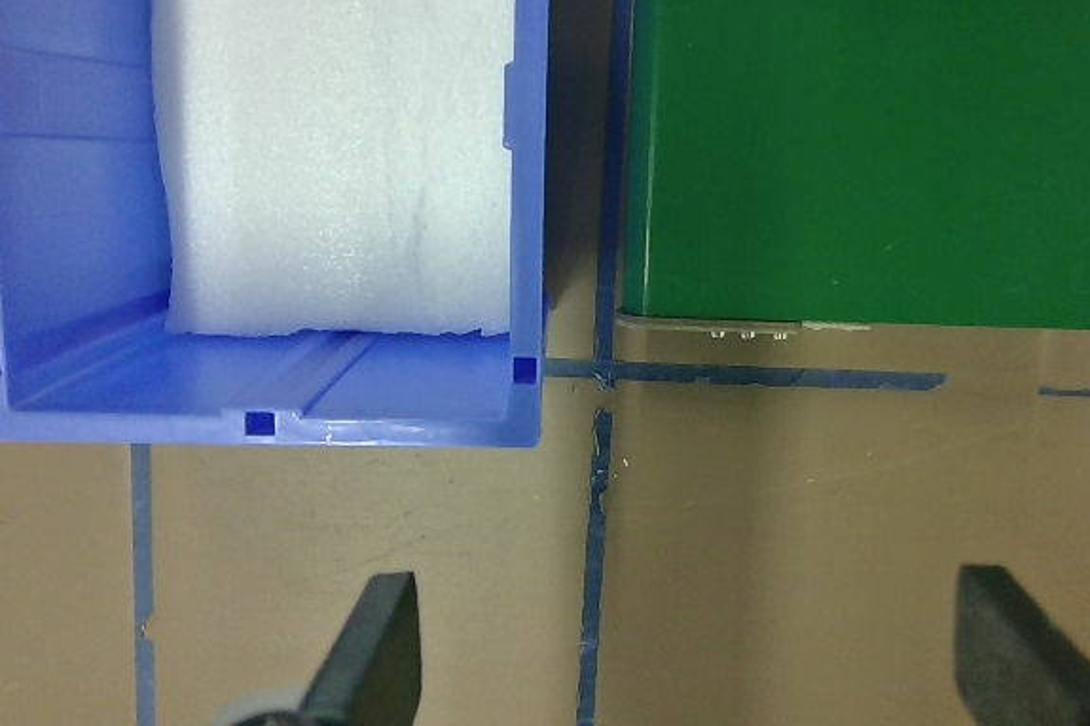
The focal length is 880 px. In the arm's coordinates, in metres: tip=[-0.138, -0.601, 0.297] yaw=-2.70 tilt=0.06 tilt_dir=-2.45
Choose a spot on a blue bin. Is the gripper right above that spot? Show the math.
Blue bin: at (95, 370)
Spot straight below the gripper: (606, 328)
Gap right in the picture ≈ -0.215 m
Gap up in the picture ≈ 0.002 m
Picture right, in the arm's axes = (cos(yaw), sin(yaw)) = (cos(-2.70), sin(-2.70)) = (-0.904, -0.427)
Picture up, in the arm's axes = (-sin(yaw), cos(yaw)) = (0.427, -0.904)
Move = gap right * picture right + gap up * picture up = -0.215 * (-0.904, -0.427) + 0.002 * (0.427, -0.904) = (0.195, 0.090) m
Target = tip + move = (-0.138, -0.601) + (0.195, 0.090) = (0.057, -0.511) m
Distance to move = sqrt(0.195^2 + 0.090^2) = 0.215 m
Lined up (within 0.02 m)? 0.215 >= 0.02, so no
